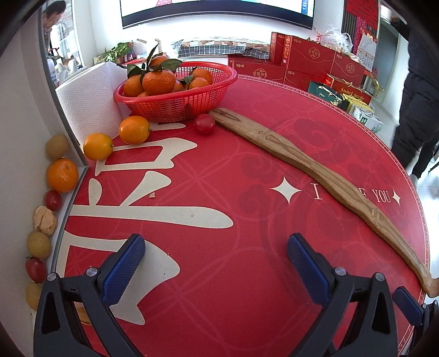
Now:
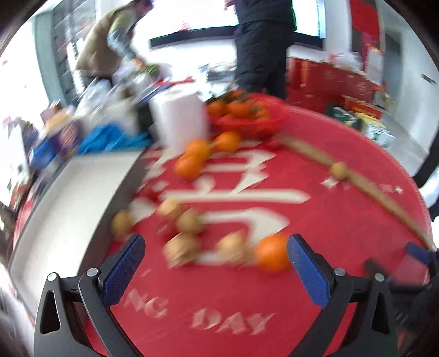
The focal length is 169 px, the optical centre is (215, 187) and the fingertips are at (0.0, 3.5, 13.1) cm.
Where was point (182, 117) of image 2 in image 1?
[84, 101]
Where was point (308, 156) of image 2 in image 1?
[259, 144]
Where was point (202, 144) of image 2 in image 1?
[98, 136]
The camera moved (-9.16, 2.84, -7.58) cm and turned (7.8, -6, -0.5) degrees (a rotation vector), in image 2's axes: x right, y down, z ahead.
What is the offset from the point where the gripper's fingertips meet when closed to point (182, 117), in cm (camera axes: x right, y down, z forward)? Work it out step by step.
In image 1: (84, 101)
Lens distortion: too large to triangulate
Depth by eye ≈ 23.1 cm
Right of the camera ≈ -4.8 cm
Down from the camera ≈ -10.4 cm
From the fingertips = (right, down, depth) - fingertips = (-4.8, -10.4, 23.1) - (0.0, 3.5, 13.1) = (-4.8, -13.9, 10.0) cm
Would closing now pinch that exact spot? no
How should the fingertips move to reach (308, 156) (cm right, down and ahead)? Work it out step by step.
In image 1: (259, 144)
Lens distortion: too large to triangulate
Depth by eye ≈ 24.3 cm
Right of the camera ≈ 15.3 cm
Down from the camera ≈ -5.0 cm
From the fingertips = (right, down, depth) - fingertips = (15.3, -5.0, 24.3) - (0.0, 3.5, 13.1) = (15.3, -8.5, 11.2) cm
Would closing now pinch that exact spot? no
